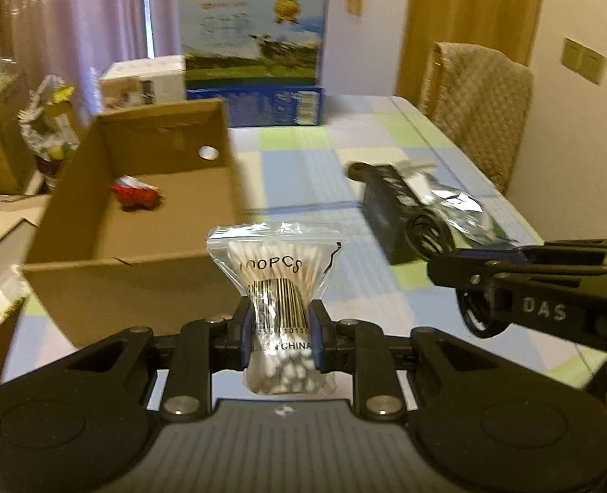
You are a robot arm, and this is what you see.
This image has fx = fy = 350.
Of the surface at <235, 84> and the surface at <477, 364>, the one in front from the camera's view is the surface at <477, 364>.
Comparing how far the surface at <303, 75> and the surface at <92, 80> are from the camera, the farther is the surface at <92, 80>.
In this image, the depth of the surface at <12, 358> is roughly 28.0 centimeters.
